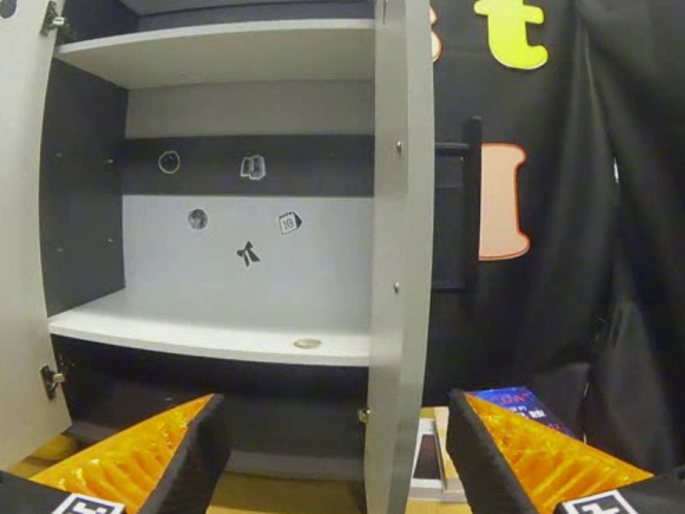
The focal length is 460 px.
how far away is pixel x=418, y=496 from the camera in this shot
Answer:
About 63.6 centimeters from the camera.
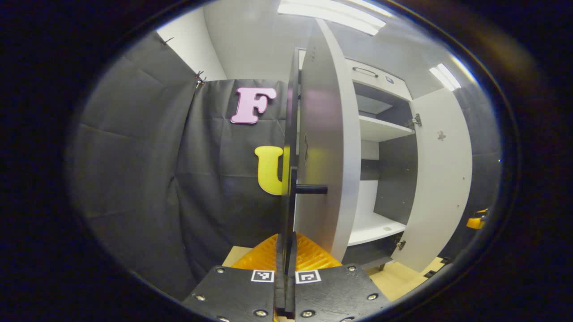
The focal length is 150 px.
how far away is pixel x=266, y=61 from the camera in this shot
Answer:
About 166.7 centimeters from the camera.
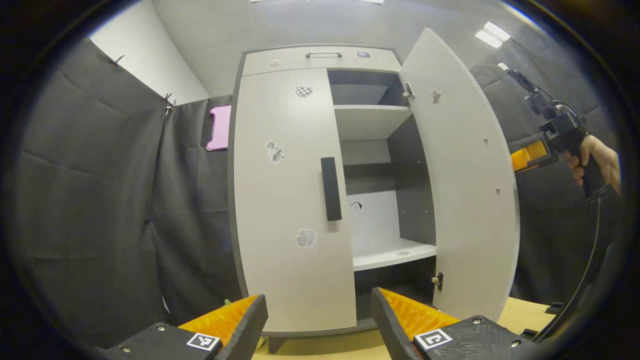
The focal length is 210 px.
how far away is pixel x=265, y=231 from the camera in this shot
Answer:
About 43.4 centimeters from the camera.
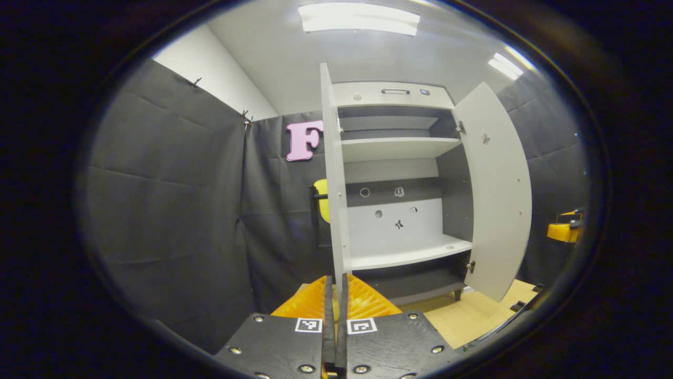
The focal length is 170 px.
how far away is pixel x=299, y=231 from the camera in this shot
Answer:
About 102.4 centimeters from the camera.
